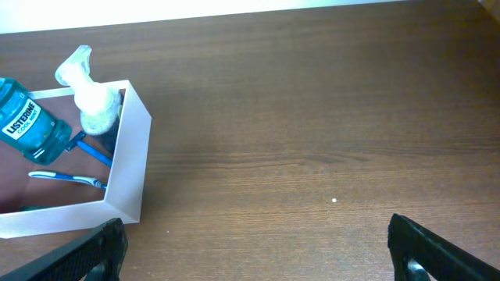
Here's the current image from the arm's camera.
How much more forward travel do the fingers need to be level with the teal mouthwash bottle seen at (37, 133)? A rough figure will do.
28 centimeters

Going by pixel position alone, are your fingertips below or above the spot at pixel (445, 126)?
below

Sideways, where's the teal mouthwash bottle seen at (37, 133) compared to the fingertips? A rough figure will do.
32 centimeters left

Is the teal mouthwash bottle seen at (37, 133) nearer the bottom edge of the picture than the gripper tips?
no

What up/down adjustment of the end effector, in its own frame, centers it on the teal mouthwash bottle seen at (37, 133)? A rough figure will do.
8 centimeters down

